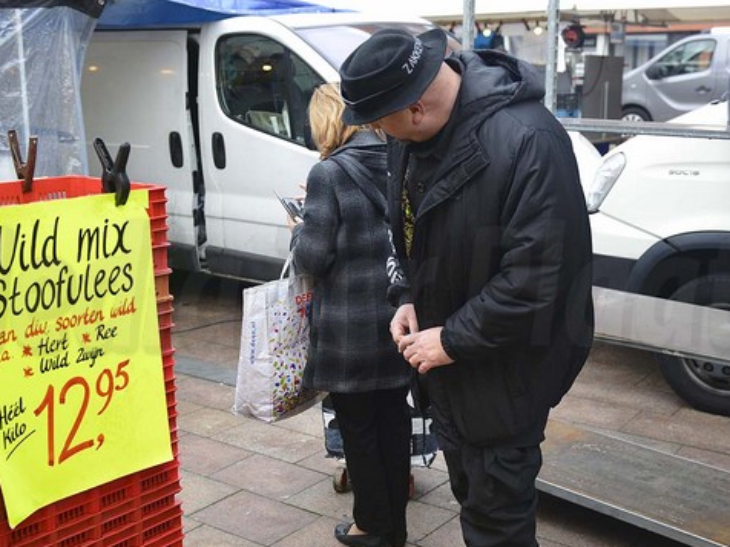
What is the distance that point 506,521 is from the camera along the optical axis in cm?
296

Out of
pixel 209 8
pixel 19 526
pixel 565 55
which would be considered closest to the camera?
pixel 19 526

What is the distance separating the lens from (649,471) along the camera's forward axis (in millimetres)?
4111

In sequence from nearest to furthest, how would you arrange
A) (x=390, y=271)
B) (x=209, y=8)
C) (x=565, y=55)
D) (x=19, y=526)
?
(x=19, y=526), (x=390, y=271), (x=209, y=8), (x=565, y=55)

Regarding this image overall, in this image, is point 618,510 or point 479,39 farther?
point 479,39

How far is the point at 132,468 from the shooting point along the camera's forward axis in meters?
2.64

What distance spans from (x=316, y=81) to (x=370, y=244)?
341 centimetres

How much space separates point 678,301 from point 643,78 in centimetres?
1350

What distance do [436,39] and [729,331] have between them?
2087mm

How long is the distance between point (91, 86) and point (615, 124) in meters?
5.31

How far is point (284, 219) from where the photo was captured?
6.97m

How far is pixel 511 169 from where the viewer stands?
2.74 meters

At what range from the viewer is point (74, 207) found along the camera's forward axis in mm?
2488

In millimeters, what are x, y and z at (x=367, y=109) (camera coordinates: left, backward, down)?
(-7, -2790, -474)

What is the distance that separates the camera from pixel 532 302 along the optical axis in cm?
272

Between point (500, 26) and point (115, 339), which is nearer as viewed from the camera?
point (115, 339)

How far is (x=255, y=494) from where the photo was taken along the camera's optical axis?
435cm

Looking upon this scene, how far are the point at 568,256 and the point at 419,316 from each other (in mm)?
538

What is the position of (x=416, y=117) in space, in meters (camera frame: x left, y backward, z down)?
(-0.15, -2.83, -0.46)

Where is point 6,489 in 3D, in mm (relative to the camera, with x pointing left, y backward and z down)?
(874, -2351, 528)

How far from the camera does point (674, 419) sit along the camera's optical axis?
17.3ft

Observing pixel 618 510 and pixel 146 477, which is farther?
pixel 618 510

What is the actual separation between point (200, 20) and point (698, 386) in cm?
450
